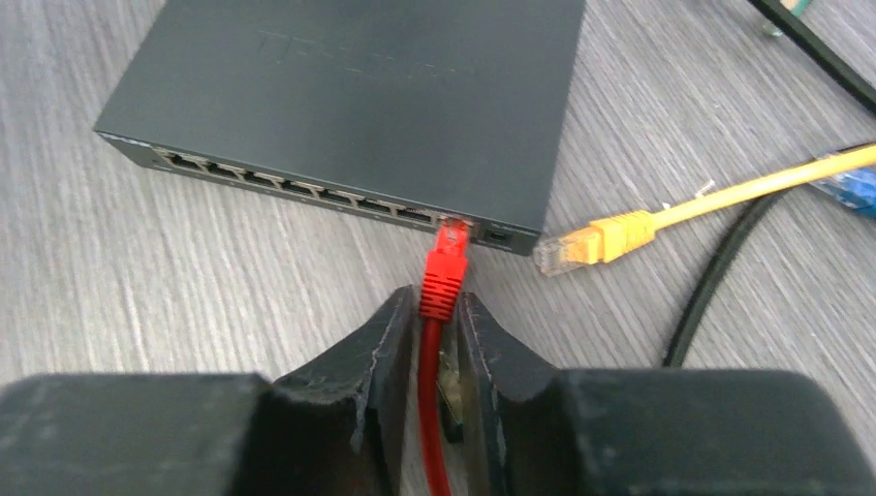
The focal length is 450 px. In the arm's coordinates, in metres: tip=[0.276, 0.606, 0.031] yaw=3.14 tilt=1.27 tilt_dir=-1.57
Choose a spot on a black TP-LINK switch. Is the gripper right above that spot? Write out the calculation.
Black TP-LINK switch: at (375, 109)
Spot straight below the gripper: (431, 299)
Gap right in the picture ~ -0.020 m
Gap up in the picture ~ 0.063 m
Picture right, in the arm's axes = (cos(yaw), sin(yaw)) = (cos(3.14), sin(3.14)) = (-1.000, 0.002)
Picture up, in the arm's axes = (-sin(yaw), cos(yaw)) = (-0.002, -1.000)
Move = gap right * picture right + gap up * picture up = -0.020 * (-1.000, 0.002) + 0.063 * (-0.002, -1.000) = (0.020, -0.063) m
New position = tip + move = (0.276, 0.606) + (0.020, -0.063) = (0.296, 0.543) m
Length of the move = sqrt(0.020**2 + (-0.063)**2) = 0.066 m
Lined up (within 0.02 m)? 0.066 >= 0.02, so no
